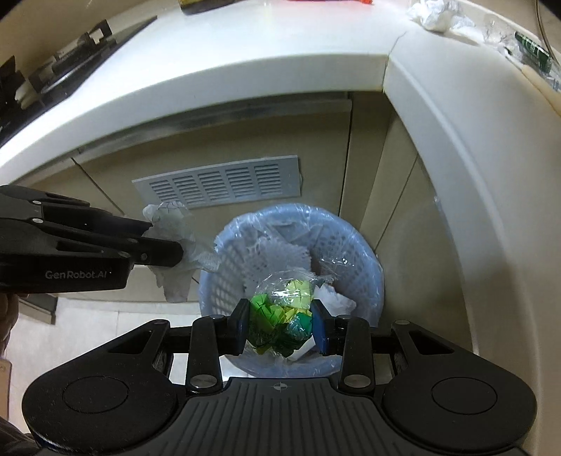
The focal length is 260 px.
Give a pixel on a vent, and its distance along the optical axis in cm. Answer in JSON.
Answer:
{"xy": [217, 183], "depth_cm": 33.6}

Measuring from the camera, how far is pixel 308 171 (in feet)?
1.047

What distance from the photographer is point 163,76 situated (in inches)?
7.00

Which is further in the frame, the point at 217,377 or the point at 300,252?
the point at 300,252

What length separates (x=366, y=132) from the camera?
26.0cm

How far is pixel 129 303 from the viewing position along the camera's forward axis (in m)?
1.036

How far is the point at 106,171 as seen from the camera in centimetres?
29.5

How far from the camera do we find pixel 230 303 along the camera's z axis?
0.381 metres

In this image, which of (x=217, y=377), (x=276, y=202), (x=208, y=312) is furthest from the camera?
(x=276, y=202)

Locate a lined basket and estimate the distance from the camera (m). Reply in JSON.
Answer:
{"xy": [232, 264], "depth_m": 0.384}

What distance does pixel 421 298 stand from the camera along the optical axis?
21.2cm

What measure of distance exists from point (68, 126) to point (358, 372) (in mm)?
322

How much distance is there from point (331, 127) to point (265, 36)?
120 millimetres

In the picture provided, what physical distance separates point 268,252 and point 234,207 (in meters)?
0.084

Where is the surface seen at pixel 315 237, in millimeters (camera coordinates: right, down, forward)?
(58, -7, 396)

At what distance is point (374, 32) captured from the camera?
0.188 metres

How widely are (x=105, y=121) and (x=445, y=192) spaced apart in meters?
0.293

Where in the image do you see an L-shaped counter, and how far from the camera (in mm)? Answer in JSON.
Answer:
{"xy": [244, 60], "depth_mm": 169}

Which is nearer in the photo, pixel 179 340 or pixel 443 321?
pixel 179 340

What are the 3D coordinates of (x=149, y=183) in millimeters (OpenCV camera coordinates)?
(-177, -82, 327)

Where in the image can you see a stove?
(53, 76)
